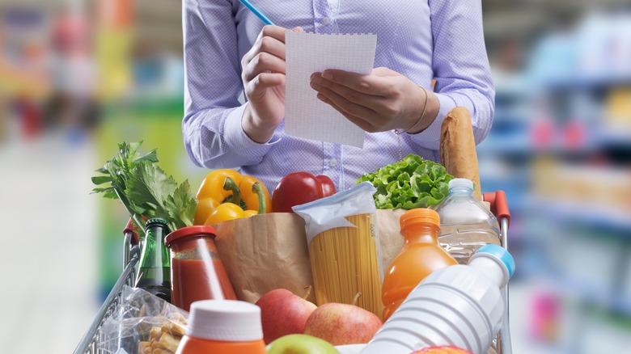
Estimate the distance from the camera to the lined paper. (Unit: feet) -> That's 6.0 feet.
The baguette or the orange juice bottle located at column 413, row 257, which one's closer? -> The orange juice bottle, it seems.
Which is farther out, the surface at column 239, row 140 or the spaghetti package? -> The surface at column 239, row 140 sits farther back.
Distance from the lined paper located at column 305, row 96 to the spaghetti package located at column 345, row 248 in feet? -> My estimate is 1.1 feet.
Find the distance between the paper grocery bag located at column 282, row 251 and the camera. (Unit: feet) -> Maybe 5.4 feet.
How long would a straight line from the surface at column 287, row 244 to the baguette located at column 459, row 148 be in feet? -> Roughly 1.2 feet in a straight line.
What depth does the camera see the surface at column 472, row 225 at in feet? -> Depth: 5.3 feet.
Tell me the distance from the camera to the surface at column 170, row 206. (Unit: feet) -> The camera is 5.7 feet from the surface at column 170, row 206.
